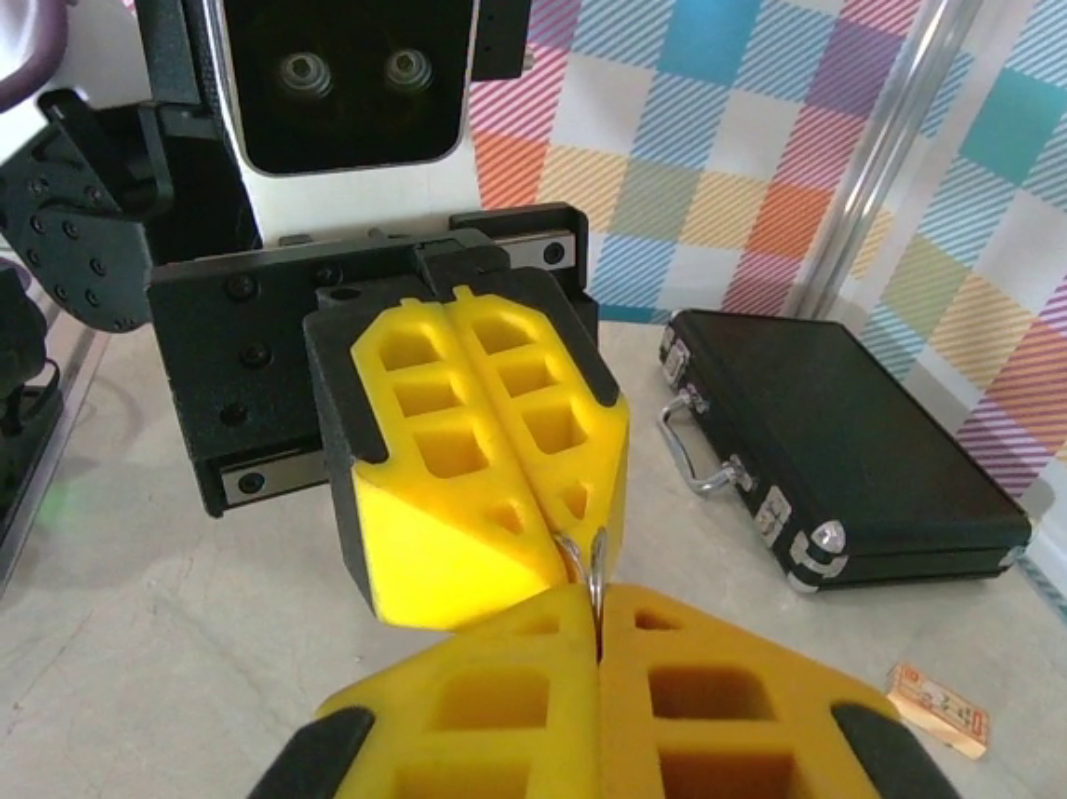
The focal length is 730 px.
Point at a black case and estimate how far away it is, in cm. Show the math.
Position in the image: (838, 446)
Endpoints: (680, 313), (941, 578)
Apparent size = √((941 − 680)² + (578 − 313)²) = 372 px
True size ≈ 31.1 cm
Depth = focal length × true size ÷ apparent size = 730 × 31.1 ÷ 372 = 61.0 cm
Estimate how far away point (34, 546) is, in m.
0.399
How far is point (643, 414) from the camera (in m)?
0.655
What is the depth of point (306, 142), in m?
0.134
